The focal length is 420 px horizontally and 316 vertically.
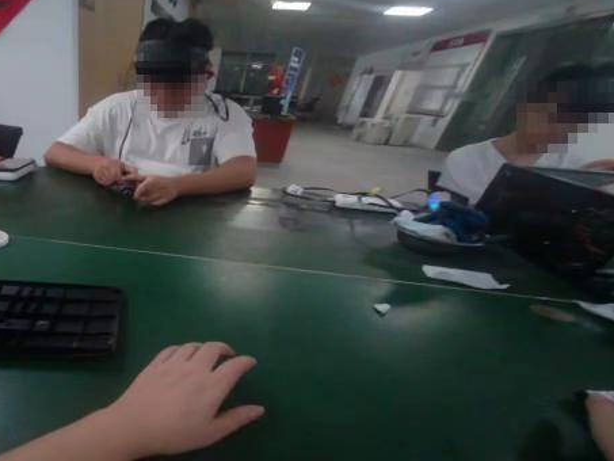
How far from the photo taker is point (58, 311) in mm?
408

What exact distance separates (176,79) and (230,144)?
266 mm

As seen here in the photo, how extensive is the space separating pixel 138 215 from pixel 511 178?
0.819 metres

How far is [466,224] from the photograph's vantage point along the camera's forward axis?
0.904 m

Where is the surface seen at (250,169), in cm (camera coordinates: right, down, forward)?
(-15.2, -21.7, 119.0)

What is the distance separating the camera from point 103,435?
229 mm

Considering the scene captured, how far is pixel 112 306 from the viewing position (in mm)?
442

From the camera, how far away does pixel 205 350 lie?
0.349 m

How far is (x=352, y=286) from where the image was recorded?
2.317 feet

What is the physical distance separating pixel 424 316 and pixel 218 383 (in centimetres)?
41.3

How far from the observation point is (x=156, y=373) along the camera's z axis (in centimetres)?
31.0

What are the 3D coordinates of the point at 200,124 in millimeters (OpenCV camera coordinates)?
(-304, -410, 1259)

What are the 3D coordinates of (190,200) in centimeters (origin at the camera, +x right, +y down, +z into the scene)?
(-30.1, -11.0, 111.5)

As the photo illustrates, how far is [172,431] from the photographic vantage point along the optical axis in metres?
0.263

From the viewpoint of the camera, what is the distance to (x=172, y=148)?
124.2cm
